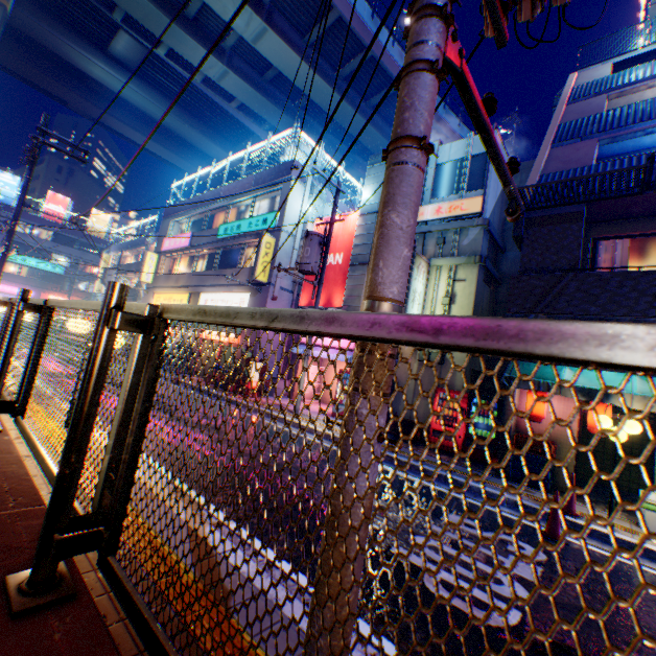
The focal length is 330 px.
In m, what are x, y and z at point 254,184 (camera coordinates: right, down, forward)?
(-4.50, -8.76, 20.25)

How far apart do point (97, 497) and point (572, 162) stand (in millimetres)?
13049

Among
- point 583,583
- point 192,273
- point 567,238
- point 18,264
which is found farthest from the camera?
point 18,264

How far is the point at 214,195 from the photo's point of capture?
23.3m

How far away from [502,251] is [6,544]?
1622 centimetres

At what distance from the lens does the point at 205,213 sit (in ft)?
79.8

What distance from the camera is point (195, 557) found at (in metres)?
3.37

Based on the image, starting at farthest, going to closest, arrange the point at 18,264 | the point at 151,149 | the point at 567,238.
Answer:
the point at 18,264, the point at 151,149, the point at 567,238

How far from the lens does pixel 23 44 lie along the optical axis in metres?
30.1

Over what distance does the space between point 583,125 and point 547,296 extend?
23.4 feet

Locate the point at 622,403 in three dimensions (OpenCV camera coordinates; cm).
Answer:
(46, 12, 52)

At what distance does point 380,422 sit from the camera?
1.55 meters

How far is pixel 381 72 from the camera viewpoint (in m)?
25.6

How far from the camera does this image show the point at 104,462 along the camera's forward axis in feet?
5.32

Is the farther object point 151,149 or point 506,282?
point 151,149

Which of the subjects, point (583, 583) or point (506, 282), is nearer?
point (583, 583)

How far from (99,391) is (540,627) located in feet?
16.1

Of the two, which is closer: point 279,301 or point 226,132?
point 279,301

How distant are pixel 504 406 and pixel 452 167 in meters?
10.1

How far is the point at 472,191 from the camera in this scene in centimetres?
1331

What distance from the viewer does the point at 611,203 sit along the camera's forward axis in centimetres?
826

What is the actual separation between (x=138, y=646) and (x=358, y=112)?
108 ft

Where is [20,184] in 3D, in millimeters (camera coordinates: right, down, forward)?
(-45192, -21133, 48590)
